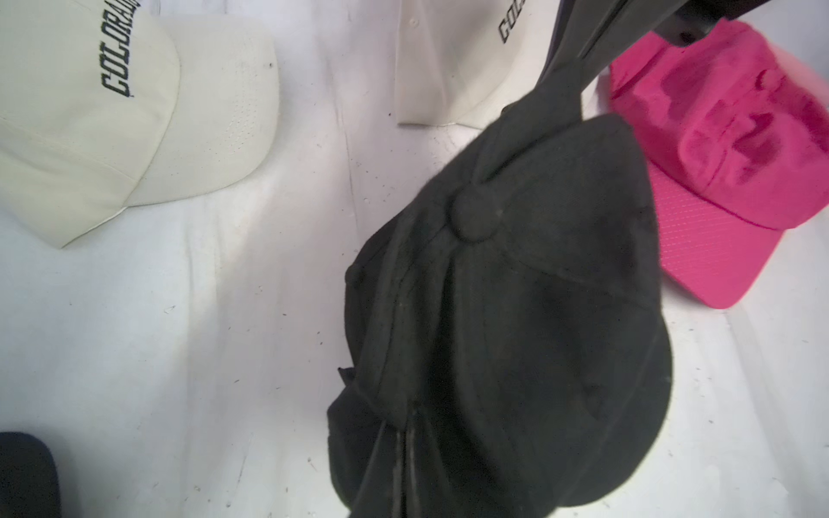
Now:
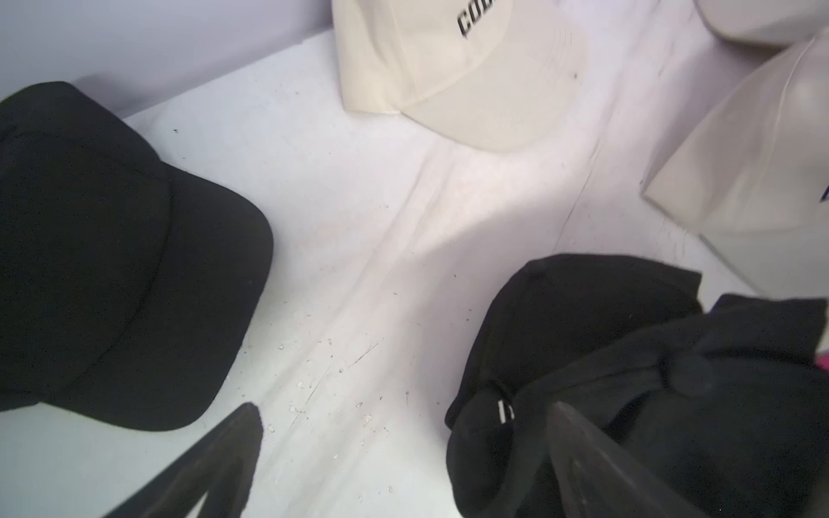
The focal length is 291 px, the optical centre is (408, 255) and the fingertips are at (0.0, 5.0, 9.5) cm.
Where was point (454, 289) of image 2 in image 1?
[292, 326]
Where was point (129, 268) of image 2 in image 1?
out of view
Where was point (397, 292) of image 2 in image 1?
[238, 378]
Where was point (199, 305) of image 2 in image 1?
out of view
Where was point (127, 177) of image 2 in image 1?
out of view
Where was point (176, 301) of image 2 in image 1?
out of view
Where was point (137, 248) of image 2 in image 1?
out of view
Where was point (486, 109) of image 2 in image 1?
[210, 146]
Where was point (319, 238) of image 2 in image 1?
[116, 398]
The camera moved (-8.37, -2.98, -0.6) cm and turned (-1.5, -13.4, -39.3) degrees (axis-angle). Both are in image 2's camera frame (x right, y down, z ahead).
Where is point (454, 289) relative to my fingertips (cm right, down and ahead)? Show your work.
Same point in image 1: (292, 326)
Lens distortion: small
Corrected for the turn = (292, 326) rotated by (1.5, 13.4, 39.3) degrees = (346, 252)
Shift in x = 346 − 454 = -108 px
Pixels from centre = 346 − 408 = -62 px
Depth = (focal length × move right − pixels from centre × move ahead) ÷ shift = (291 × (-8.37) − (-62) × (-0.6)) ÷ (-108) = (-2435.67 − 37.2) ÷ (-108) = -2472.87 ÷ (-108) = 22.9 cm
Right of the camera = (x − centre x) × depth ÷ focal length = (454 − 408) × 22.9 ÷ 291 = 3.6 cm
Down from the camera = (y − centre y) × depth ÷ focal length = (289 − 255) × 22.9 ÷ 291 = 2.7 cm
From the fingertips = (right, down, depth) − fingertips = (3.6, 2.7, 22.9) − (0.0, 5.0, 9.5) = (3.6, -2.3, 13.4) cm
Between the fingers? no
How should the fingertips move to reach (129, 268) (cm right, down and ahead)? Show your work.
Same point in image 1: out of view, so can't triangulate
Estimated depth ≈ 19.7 cm
Right of the camera = (x − centre x) × depth ÷ focal length = (129 − 408) × 19.7 ÷ 291 = -18.9 cm
Down from the camera = (y − centre y) × depth ÷ focal length = (268 − 255) × 19.7 ÷ 291 = 0.9 cm
From the fingertips = (right, down, depth) − fingertips = (-18.9, 0.9, 19.7) − (0.0, 5.0, 9.5) = (-18.9, -4.1, 10.2) cm
Between the fingers? no
